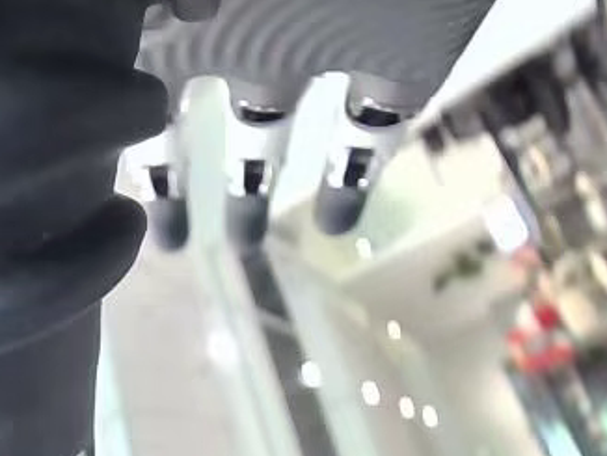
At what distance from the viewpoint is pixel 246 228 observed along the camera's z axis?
0.605 ft

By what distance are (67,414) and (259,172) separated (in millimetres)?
102

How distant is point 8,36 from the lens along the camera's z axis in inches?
1.91

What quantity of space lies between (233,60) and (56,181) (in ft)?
0.220

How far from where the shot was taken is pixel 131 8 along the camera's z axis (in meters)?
0.062

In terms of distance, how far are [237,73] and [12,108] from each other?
75 mm

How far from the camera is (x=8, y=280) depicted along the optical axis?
54 millimetres

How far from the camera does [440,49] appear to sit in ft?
0.406

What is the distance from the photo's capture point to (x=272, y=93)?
0.128 meters

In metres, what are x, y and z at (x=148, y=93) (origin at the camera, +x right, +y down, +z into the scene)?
(-0.018, -0.015, 0.067)

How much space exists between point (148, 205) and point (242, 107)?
34 millimetres

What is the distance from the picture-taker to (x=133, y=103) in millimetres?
63

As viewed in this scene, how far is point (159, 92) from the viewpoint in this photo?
7.0 centimetres

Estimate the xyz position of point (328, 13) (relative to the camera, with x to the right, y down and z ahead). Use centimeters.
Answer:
(0.4, -3.7, 10.7)

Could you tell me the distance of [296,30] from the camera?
0.362 feet

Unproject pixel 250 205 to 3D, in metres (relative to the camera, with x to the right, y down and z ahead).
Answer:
(-0.017, -0.007, 0.176)
